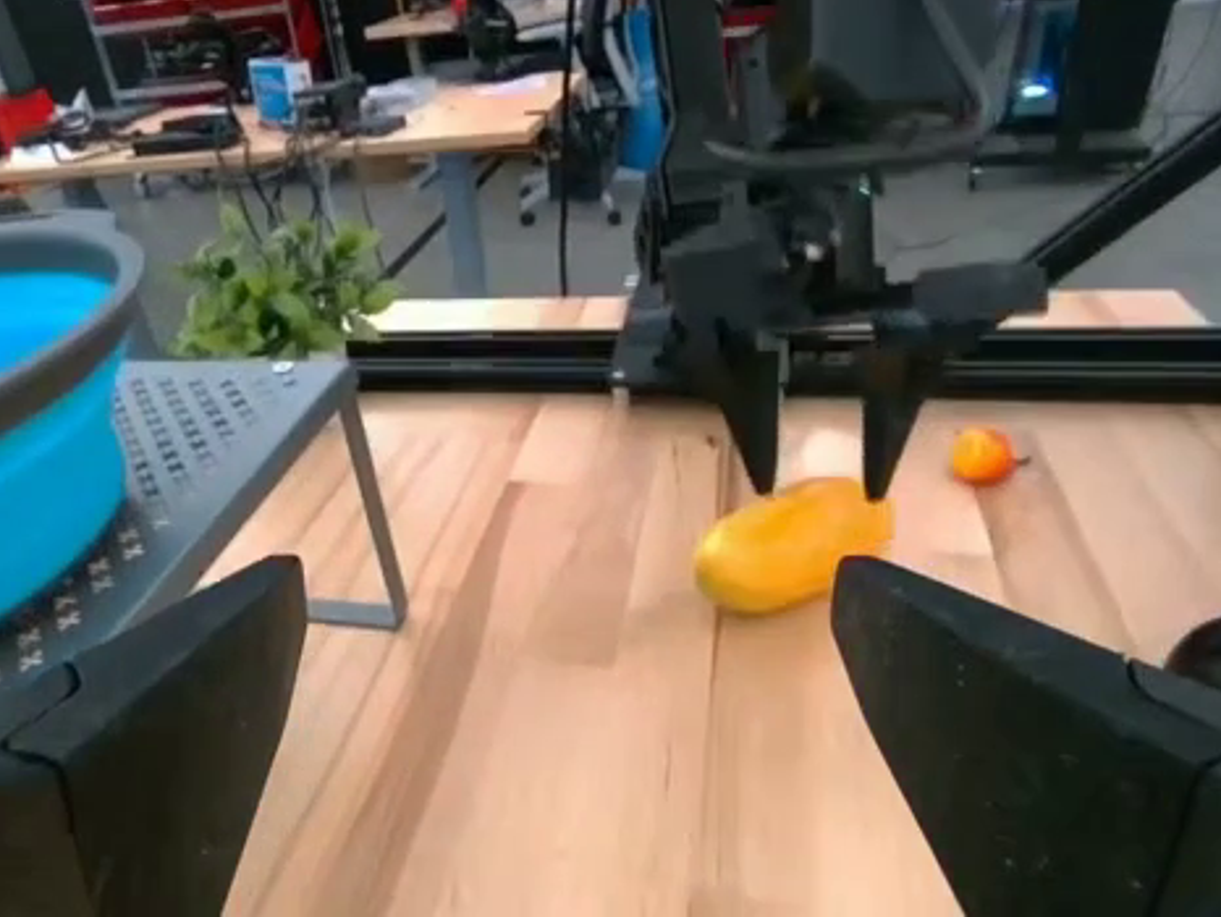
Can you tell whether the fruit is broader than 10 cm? No.
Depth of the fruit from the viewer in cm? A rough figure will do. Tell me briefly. The camera is 41 cm from the fruit.
